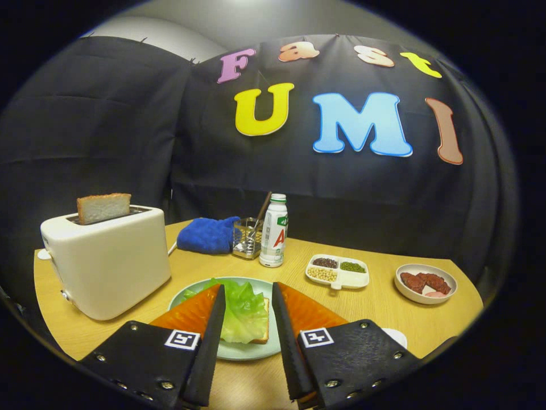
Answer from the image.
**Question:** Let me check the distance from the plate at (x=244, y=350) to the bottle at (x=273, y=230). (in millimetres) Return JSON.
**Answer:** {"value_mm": 315}

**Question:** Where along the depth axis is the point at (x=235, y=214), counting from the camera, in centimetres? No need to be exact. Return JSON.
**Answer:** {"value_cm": 83}

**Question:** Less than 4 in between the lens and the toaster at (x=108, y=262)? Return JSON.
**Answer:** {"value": false}

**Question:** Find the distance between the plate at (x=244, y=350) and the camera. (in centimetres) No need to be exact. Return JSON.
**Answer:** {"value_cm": 17}

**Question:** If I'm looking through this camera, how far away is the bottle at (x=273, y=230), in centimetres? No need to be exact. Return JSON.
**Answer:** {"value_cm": 45}

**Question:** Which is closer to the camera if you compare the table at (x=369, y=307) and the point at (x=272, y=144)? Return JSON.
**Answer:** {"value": "table at (x=369, y=307)"}

